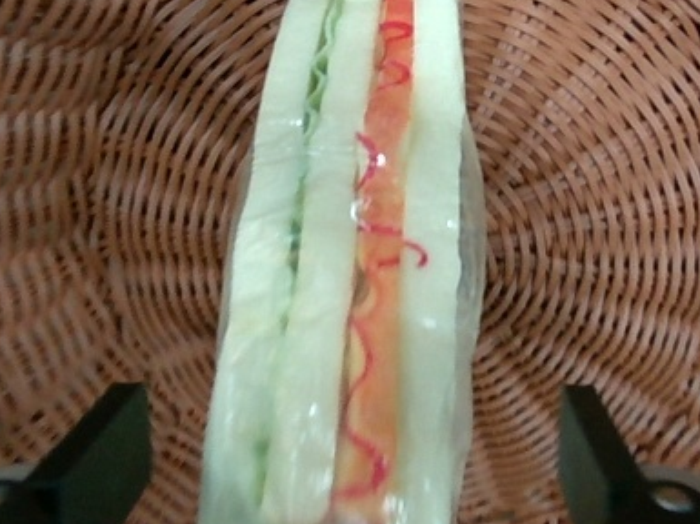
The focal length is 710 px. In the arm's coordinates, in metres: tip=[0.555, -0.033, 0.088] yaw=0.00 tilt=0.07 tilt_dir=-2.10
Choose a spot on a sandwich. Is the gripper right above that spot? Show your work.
Sandwich: pixel (353, 308)
Spot straight below the gripper: (359, 397)
Error right in the image ~ 0.001 m
Error up in the image ~ 0.029 m
Image right, in the arm's axes = (cos(yaw), sin(yaw)) = (cos(0.00), sin(0.00)) = (1.000, 0.000)
Image up, in the arm's axes = (-sin(yaw), cos(yaw)) = (0.000, 1.000)
Move = error right * image right + error up * image up = 0.001 * (1.000, 0.000) + 0.029 * (0.000, 1.000) = (0.001, 0.029) m
Goal = tip + move = (0.555, -0.033) + (0.001, 0.029) = (0.556, -0.004) m
Length of the move = sqrt(0.001**2 + 0.029**2) = 0.029 m
Lined up (within 0.02 m)? 0.029 >= 0.02, so no
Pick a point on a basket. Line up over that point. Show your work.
Basket: pixel (699, 88)
Spot straight below the gripper: (359, 397)
Error right in the image ~ 0.099 m
Error up in the image ~ 0.063 m
Image right, in the arm's axes = (cos(yaw), sin(yaw)) = (cos(0.00), sin(0.00)) = (1.000, 0.000)
Image up, in the arm's axes = (-sin(yaw), cos(yaw)) = (0.000, 1.000)
Move = error right * image right + error up * image up = 0.099 * (1.000, 0.000) + 0.063 * (0.000, 1.000) = (0.099, 0.063) m
Goal = tip + move = (0.555, -0.033) + (0.099, 0.063) = (0.654, 0.030) m
Length of the move = sqrt(0.099**2 + 0.063**2) = 0.117 m
Lined up before the move (within 0.02 m)? 0.117 >= 0.02, so no
